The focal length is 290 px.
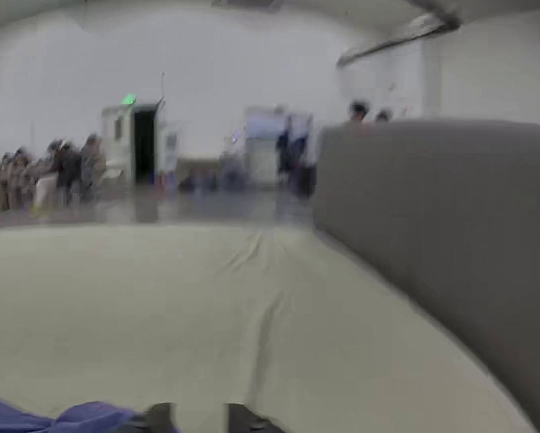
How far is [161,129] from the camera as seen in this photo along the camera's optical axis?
21.181 ft

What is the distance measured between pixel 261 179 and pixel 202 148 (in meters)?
1.813

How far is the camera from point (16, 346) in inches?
13.07

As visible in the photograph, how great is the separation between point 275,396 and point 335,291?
1.405ft

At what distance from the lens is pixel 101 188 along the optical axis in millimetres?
5681

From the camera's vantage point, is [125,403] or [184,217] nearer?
[125,403]

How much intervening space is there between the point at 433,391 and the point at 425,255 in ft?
1.220

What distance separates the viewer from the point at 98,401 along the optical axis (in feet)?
0.892

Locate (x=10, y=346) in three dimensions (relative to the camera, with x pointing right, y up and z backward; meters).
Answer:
(-0.466, -0.216, -0.327)

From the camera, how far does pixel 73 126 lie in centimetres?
577.0

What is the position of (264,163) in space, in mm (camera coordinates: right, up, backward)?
(-113, 1435, -7736)

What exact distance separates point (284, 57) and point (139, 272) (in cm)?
759.0

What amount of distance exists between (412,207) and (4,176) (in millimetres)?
6116

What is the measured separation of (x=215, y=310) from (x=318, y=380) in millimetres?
272

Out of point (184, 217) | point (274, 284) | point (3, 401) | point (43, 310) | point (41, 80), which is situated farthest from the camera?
point (41, 80)

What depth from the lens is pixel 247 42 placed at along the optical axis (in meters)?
6.608

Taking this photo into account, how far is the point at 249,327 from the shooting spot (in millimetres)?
531

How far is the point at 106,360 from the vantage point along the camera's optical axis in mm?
365

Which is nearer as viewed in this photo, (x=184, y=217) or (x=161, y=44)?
(x=184, y=217)

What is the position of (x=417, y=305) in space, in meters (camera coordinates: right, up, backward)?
(0.413, -0.212, -0.703)

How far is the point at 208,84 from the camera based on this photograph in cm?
656.1

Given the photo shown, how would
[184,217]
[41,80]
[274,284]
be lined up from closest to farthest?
[274,284], [184,217], [41,80]

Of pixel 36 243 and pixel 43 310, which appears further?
pixel 36 243
